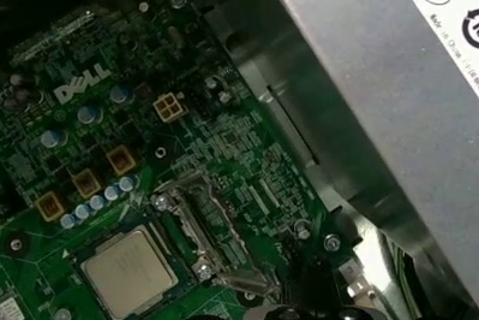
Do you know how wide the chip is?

3.3 cm

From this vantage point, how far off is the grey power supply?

8.0 cm

